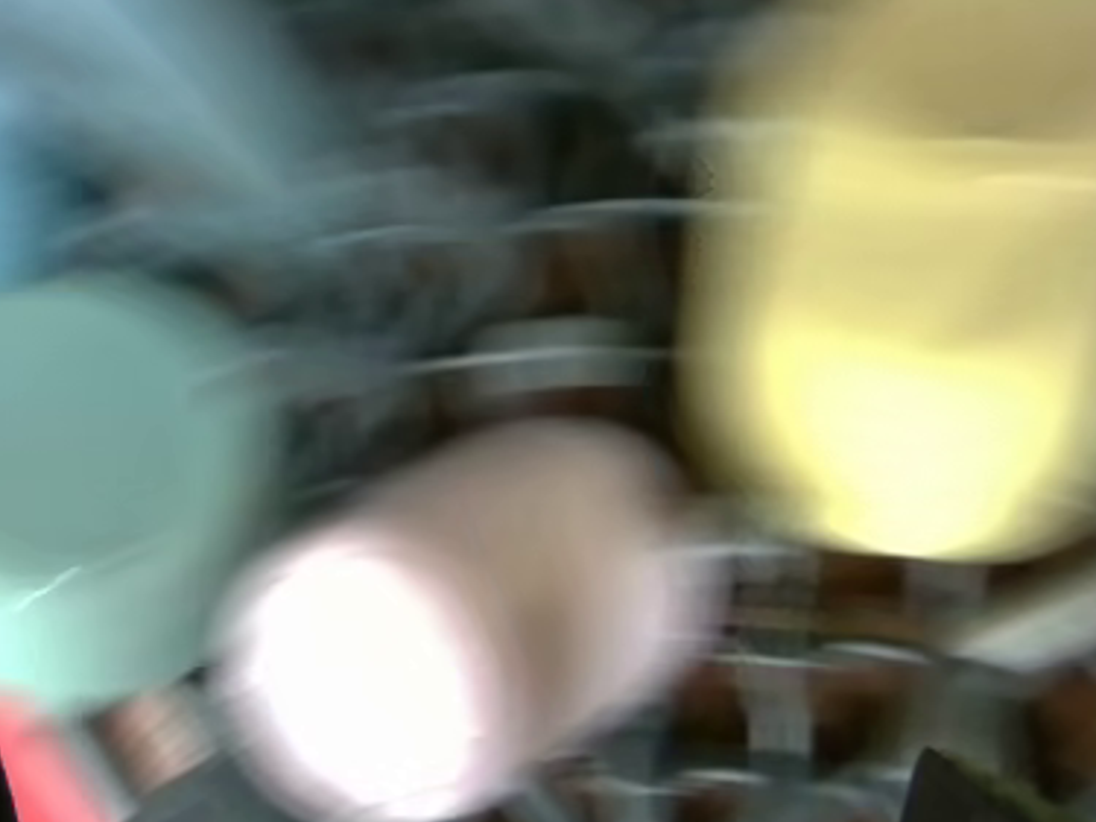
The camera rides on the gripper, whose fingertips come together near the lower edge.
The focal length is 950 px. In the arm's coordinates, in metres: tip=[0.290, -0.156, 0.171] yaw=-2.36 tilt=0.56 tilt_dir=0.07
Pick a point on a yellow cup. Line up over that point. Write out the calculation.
Yellow cup: at (957, 241)
Going straight down, the gripper lands at: (730, 528)
Gap right in the picture ~ 0.047 m
Gap up in the picture ~ 0.065 m
Picture right, in the arm's axes = (cos(yaw), sin(yaw)) = (cos(-2.36), sin(-2.36)) = (-0.710, -0.704)
Picture up, in the arm's axes = (-sin(yaw), cos(yaw)) = (0.704, -0.710)
Move = gap right * picture right + gap up * picture up = 0.047 * (-0.710, -0.704) + 0.065 * (0.704, -0.710) = (0.012, -0.079) m
New position = tip + move = (0.290, -0.156) + (0.012, -0.079) = (0.302, -0.235) m
Distance to move = sqrt(0.012**2 + (-0.079)**2) = 0.080 m
Lined up already (within 0.02 m)? 0.080 >= 0.02, so no
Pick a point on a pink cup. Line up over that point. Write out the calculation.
Pink cup: at (457, 636)
Going straight down, the gripper lands at: (730, 528)
Gap right in the picture ~ -0.028 m
Gap up in the picture ~ -0.004 m
Picture right, in the arm's axes = (cos(yaw), sin(yaw)) = (cos(-2.36), sin(-2.36)) = (-0.710, -0.704)
Picture up, in the arm's axes = (-sin(yaw), cos(yaw)) = (0.704, -0.710)
Move = gap right * picture right + gap up * picture up = -0.028 * (-0.710, -0.704) + (-0.004) * (0.704, -0.710) = (0.017, 0.023) m
New position = tip + move = (0.290, -0.156) + (0.017, 0.023) = (0.307, -0.133) m
Distance to move = sqrt(0.017**2 + 0.023**2) = 0.029 m
Lined up already (within 0.02 m)? 0.029 >= 0.02, so no
